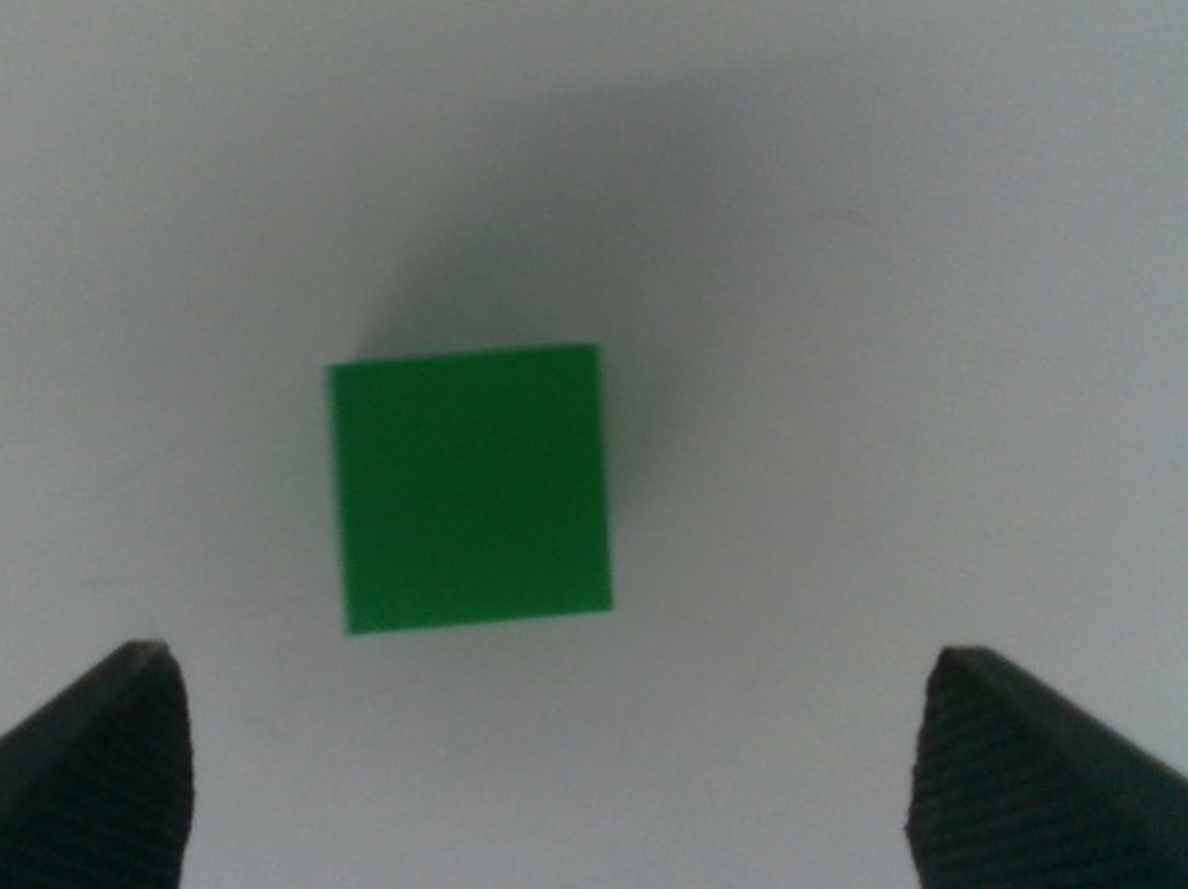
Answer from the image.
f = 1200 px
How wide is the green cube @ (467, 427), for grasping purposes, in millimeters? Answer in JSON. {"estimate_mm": 48}
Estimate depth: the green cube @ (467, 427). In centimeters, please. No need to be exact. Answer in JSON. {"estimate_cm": 22}
